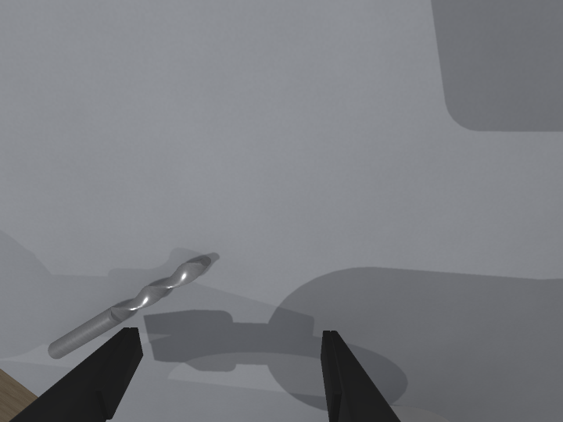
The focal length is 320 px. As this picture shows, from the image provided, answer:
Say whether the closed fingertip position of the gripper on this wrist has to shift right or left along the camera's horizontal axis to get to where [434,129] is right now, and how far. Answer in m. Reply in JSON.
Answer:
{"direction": "right", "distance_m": 0.056}

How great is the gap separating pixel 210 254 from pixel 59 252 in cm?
4.7

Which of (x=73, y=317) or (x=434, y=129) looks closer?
(x=434, y=129)

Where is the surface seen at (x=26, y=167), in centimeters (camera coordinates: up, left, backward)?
(1.2, 7.1, -8.9)

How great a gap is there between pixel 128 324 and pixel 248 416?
0.205ft

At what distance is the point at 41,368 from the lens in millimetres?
122

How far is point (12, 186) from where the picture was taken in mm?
92

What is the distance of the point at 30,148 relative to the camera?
87mm

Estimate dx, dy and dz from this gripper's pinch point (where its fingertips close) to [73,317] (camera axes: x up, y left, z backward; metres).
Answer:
(0.007, 0.055, -0.004)

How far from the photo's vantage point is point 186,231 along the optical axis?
0.316ft

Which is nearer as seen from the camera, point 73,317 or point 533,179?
point 533,179

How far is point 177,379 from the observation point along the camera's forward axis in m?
0.123

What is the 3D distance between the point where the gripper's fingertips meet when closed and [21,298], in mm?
73

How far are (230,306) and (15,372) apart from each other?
9.2 centimetres

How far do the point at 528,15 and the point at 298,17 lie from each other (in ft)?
0.170

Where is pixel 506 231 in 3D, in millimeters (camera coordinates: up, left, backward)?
(-6, -66, -94)

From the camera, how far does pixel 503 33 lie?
73mm

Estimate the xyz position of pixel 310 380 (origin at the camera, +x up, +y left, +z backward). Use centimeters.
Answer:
(-6.4, -1.1, -12.2)

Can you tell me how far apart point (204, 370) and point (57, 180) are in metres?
0.083

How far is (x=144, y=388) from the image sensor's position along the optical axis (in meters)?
0.126

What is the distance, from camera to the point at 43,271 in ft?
0.340

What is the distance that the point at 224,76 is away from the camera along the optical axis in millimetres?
79

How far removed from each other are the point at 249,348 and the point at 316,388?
0.032 meters
